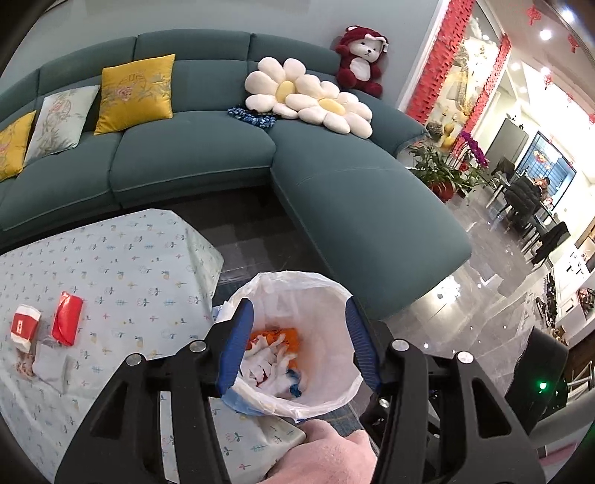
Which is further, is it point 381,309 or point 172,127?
point 172,127

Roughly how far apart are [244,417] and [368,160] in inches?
40.53

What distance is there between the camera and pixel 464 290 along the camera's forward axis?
4.162 ft

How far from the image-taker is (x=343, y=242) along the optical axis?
0.650 m

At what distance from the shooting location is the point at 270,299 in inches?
16.80

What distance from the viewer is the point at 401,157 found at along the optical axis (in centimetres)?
139.4

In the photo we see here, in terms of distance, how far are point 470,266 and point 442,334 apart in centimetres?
88.7

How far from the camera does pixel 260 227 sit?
1126 mm

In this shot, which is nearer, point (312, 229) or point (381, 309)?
point (381, 309)

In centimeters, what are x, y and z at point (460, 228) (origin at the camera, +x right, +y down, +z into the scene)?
(76.9, -6.5, 88.8)

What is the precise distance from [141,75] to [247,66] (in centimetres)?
65.2

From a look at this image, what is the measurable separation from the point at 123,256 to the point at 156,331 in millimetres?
179

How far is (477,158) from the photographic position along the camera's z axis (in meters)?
1.499

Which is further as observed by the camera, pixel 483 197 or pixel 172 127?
pixel 483 197

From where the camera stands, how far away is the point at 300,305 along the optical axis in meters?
0.456

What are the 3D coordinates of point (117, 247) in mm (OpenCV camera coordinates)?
(-380, 11, 372)

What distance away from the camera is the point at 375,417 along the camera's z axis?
94 mm

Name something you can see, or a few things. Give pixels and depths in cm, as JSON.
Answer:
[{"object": "sofa", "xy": [193, 148], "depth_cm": 77.1}, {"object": "table", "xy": [130, 260], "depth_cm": 36.4}, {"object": "lined bin", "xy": [297, 342], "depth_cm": 52.5}]
